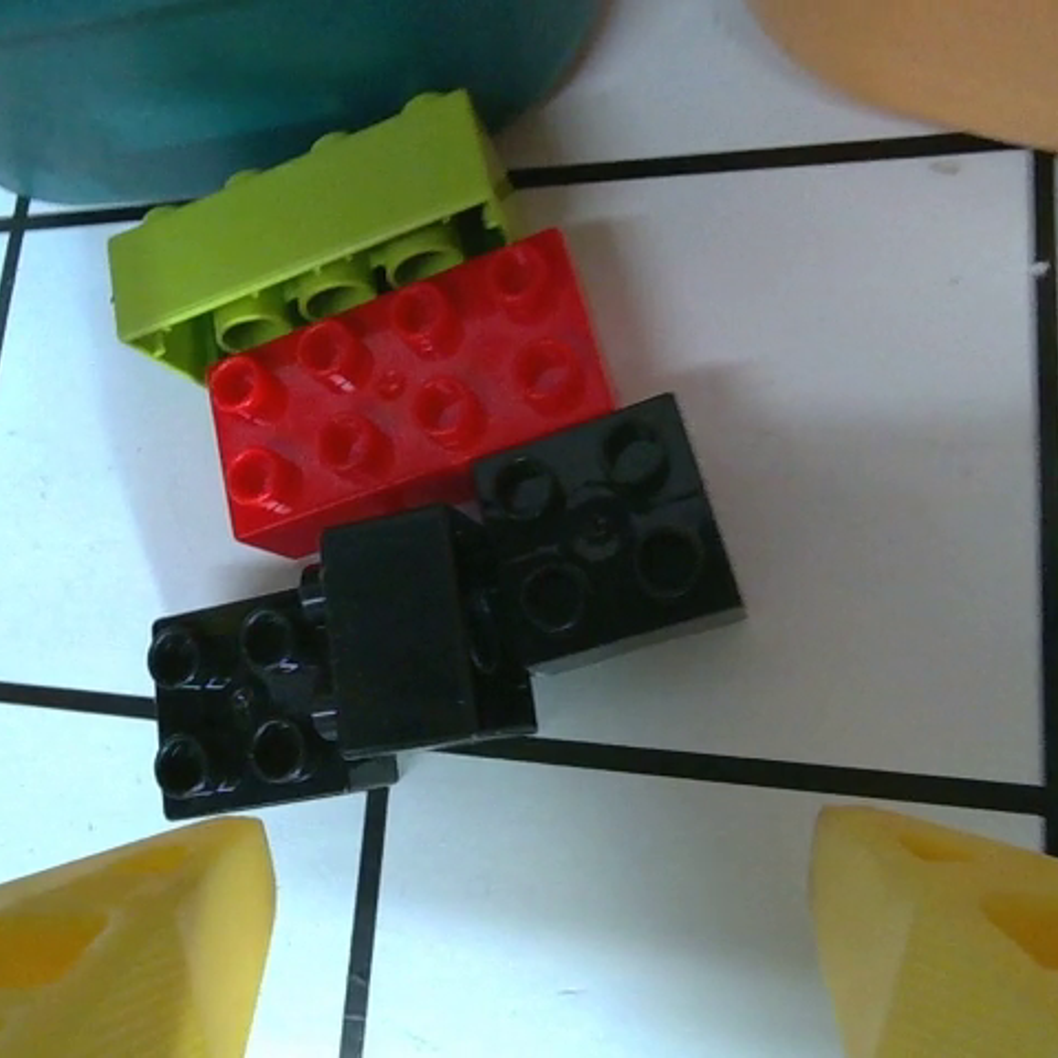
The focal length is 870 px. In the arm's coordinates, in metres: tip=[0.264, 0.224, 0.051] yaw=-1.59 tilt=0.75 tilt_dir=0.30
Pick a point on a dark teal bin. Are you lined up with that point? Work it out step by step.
Dark teal bin: at (73, 100)
Going straight down, the gripper lands at: (613, 825)
Offset right in the picture: about -0.068 m
Offset up in the picture: about 0.108 m
Picture right, in the arm's axes = (cos(yaw), sin(yaw)) = (cos(-1.59), sin(-1.59)) = (-0.019, -1.000)
Picture up, in the arm's axes = (-sin(yaw), cos(yaw)) = (1.000, -0.019)
Move = offset right * picture right + offset up * picture up = -0.068 * (-0.019, -1.000) + 0.108 * (1.000, -0.019) = (0.109, 0.066) m
New position = tip + move = (0.264, 0.224) + (0.109, 0.066) = (0.373, 0.290) m
Distance to move = sqrt(0.109^2 + 0.066^2) = 0.127 m
Lined up (within 0.02 m)? 0.127 >= 0.02, so no
